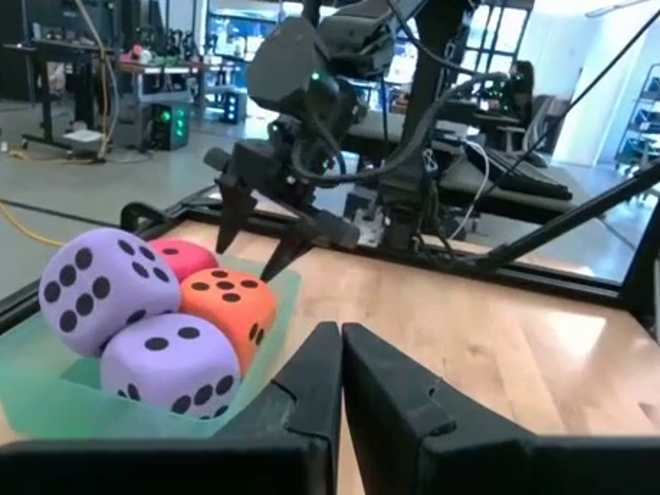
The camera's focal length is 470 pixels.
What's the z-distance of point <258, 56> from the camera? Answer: Around 412 mm
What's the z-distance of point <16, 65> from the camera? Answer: Around 4579 mm
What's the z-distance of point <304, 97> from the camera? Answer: Around 398 mm
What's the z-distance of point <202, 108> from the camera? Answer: Around 5020 mm
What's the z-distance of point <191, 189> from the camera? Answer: Around 3610 mm
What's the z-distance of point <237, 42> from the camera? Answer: Around 4759 mm
